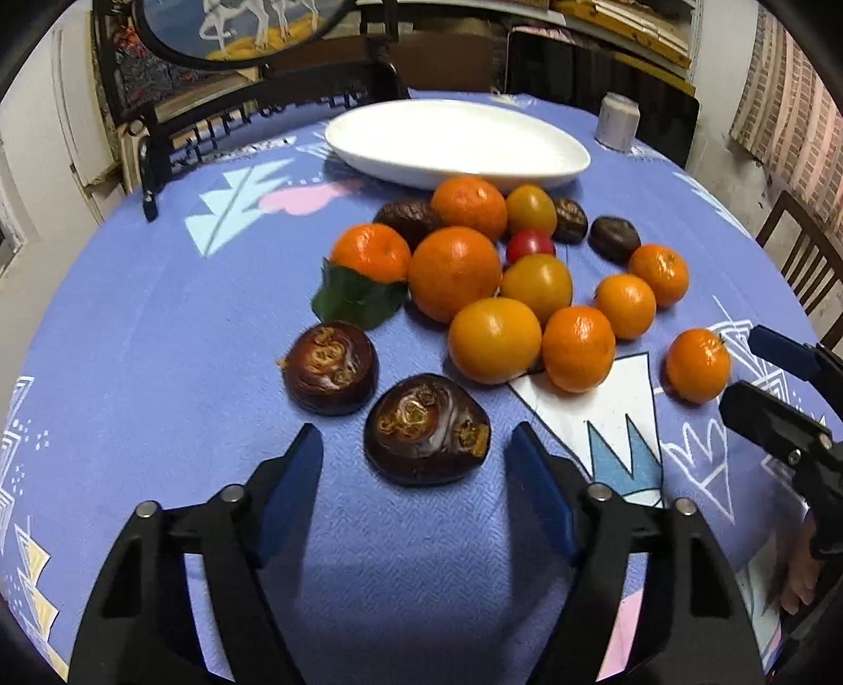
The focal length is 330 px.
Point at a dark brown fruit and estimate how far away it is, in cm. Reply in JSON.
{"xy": [425, 433], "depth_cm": 10.7}
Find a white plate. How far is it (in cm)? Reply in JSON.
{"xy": [414, 144], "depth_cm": 29.5}
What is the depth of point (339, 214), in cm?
21.8
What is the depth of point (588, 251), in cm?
20.3
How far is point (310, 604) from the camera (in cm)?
8.5
